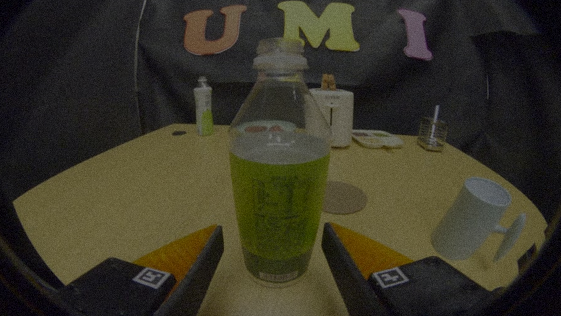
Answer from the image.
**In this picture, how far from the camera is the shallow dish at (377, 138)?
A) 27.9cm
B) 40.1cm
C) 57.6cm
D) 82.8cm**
C)

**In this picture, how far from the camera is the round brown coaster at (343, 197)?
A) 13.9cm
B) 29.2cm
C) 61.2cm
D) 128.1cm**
B)

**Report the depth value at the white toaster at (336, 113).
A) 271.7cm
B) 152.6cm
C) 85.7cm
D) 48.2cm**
D)

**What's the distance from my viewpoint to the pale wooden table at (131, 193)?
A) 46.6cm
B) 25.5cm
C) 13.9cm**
B)

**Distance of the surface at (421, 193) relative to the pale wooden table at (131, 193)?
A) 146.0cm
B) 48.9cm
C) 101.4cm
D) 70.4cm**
B)

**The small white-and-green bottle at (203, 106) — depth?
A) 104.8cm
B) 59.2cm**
B)

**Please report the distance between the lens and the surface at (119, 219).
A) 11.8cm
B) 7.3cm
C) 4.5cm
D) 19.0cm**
D)

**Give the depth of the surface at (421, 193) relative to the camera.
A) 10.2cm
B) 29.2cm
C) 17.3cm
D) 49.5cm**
B)

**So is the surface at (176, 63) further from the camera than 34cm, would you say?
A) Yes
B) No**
A)

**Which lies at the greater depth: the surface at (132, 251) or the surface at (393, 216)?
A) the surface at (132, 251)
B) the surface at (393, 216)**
B)

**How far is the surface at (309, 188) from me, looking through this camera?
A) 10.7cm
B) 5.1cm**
A)

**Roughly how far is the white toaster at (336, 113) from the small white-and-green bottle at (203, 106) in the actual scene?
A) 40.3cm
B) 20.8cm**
A)

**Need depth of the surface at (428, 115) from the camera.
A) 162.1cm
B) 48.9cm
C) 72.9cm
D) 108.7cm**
C)

